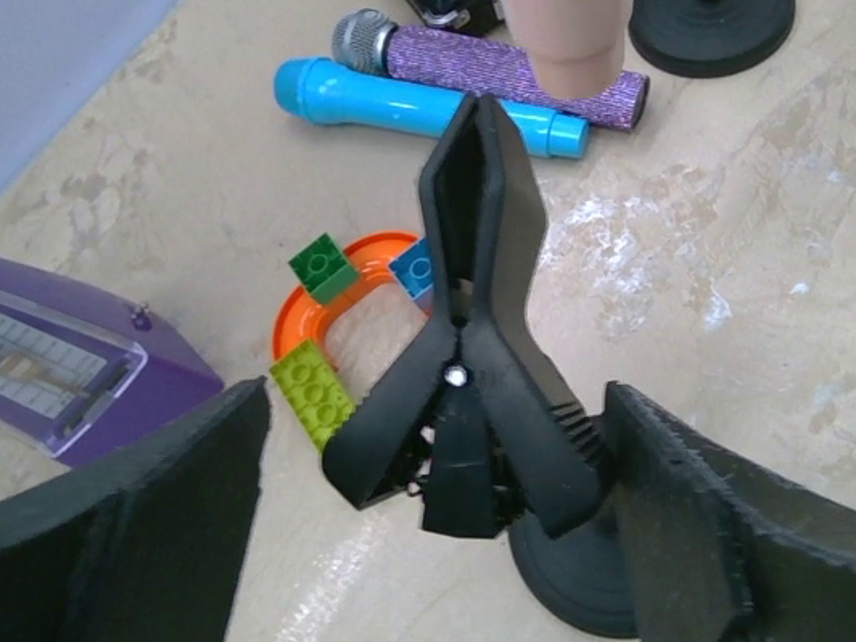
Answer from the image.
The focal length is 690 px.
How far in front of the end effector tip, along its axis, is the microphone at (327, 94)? 35 cm
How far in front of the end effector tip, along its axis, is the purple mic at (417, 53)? 36 cm
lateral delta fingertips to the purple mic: left by 3 cm
